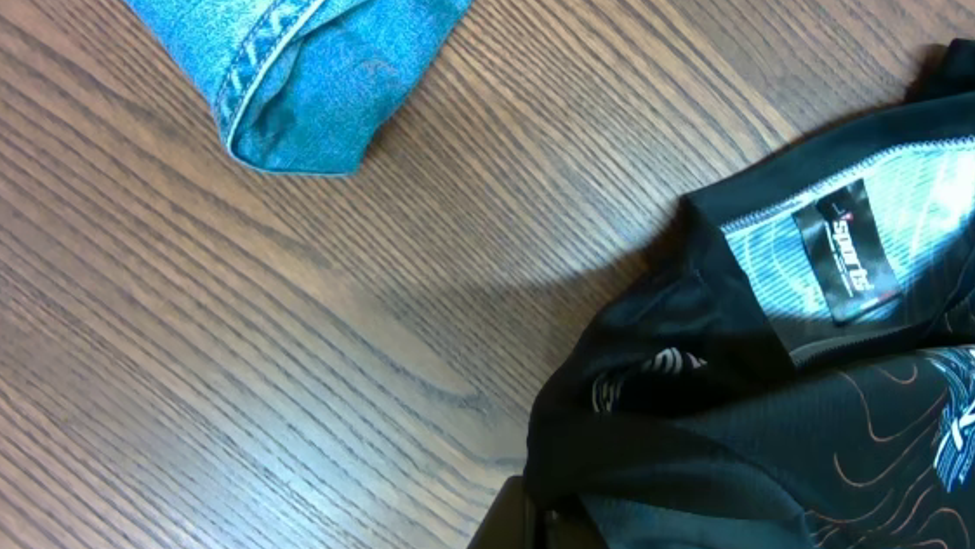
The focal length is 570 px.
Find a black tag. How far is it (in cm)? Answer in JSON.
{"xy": [836, 223], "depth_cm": 22.3}
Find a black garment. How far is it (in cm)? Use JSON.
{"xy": [843, 450], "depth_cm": 23.0}
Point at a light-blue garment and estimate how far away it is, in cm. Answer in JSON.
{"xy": [303, 61], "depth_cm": 19.0}
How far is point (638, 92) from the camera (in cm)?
21.7
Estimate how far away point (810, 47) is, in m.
0.218
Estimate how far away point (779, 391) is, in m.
0.224
